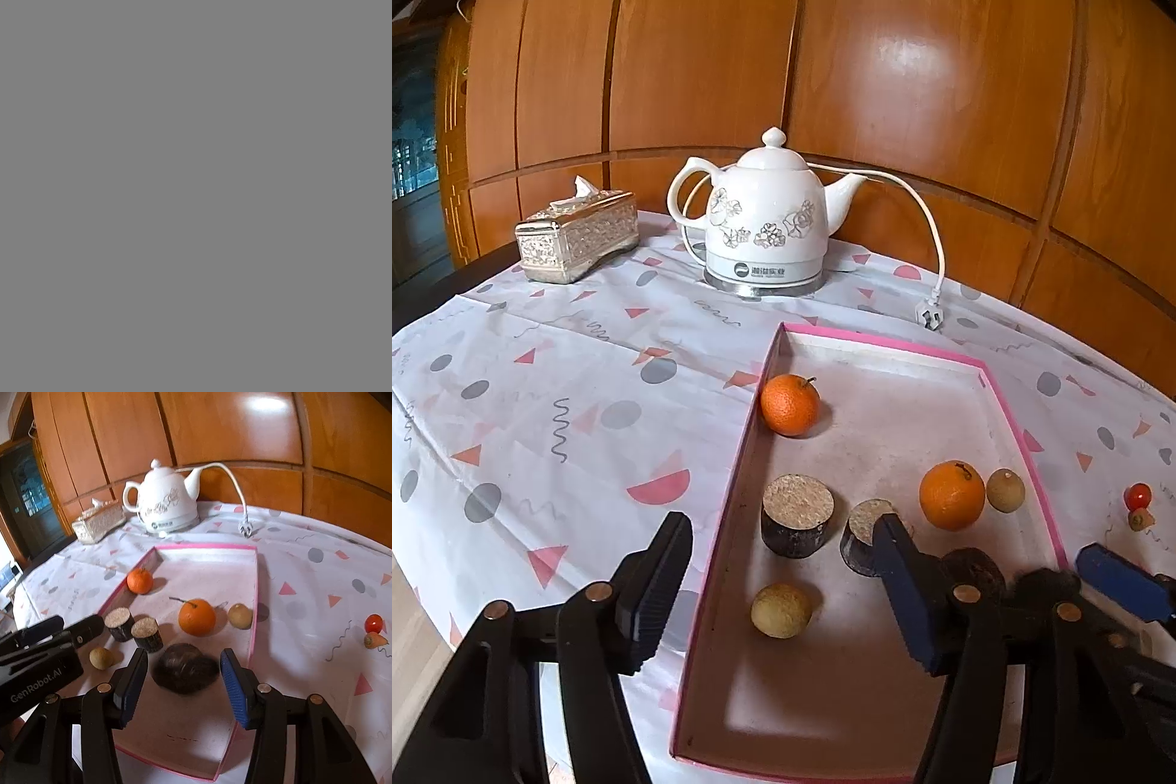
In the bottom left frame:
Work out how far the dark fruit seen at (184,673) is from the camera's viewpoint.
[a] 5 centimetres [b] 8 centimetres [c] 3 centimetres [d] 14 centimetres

d

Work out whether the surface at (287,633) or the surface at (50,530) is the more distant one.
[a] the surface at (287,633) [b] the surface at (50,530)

b

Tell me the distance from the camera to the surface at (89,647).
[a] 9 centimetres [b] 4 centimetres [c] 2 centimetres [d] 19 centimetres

d

